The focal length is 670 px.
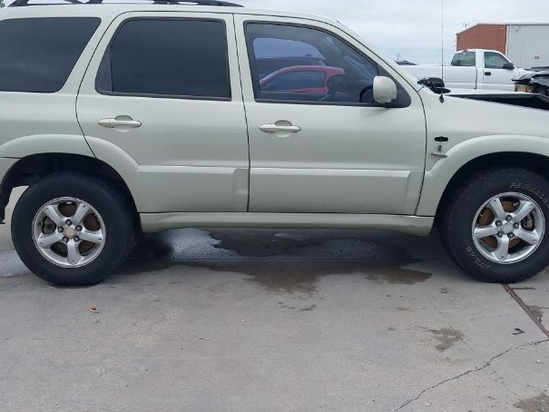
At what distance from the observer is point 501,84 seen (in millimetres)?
20224

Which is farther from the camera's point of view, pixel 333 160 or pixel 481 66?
pixel 481 66

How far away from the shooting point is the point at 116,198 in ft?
15.4

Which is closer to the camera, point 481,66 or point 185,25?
point 185,25

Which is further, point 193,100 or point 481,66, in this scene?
point 481,66

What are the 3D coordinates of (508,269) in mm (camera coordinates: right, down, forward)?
(1667, 454, 4860)

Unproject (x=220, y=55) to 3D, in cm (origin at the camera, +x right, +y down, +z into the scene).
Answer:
(-37, -105, 467)

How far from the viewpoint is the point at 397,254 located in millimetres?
5674

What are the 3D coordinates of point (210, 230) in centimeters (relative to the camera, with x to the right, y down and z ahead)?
(-60, 24, 639)

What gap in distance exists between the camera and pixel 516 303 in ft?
15.0

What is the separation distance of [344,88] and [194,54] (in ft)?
3.52

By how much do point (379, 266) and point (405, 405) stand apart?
214cm

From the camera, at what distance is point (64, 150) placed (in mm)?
4555

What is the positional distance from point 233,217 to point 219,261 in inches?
31.1

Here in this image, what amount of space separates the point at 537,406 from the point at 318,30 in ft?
9.21

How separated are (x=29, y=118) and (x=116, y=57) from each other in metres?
0.73

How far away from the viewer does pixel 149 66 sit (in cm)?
466

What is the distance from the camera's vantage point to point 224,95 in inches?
182

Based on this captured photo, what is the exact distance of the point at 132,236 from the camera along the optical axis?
4793 millimetres

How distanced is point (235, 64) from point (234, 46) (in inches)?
5.4

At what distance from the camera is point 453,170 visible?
4664 mm
